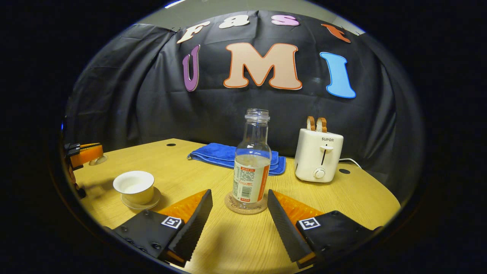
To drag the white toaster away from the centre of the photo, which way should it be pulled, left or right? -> Right.
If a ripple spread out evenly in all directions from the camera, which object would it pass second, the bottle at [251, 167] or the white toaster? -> The white toaster.
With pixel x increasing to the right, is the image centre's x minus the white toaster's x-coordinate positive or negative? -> Negative.
